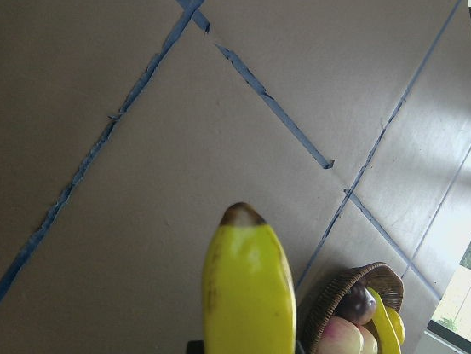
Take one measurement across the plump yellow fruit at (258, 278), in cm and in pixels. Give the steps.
Actual span ≈ 3.2 cm
Opposite edges: (203, 278), (290, 278)
Apparent span = 290 - 203 = 87 px
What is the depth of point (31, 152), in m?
0.28
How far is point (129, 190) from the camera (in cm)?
34.2
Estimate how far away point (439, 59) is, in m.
0.67
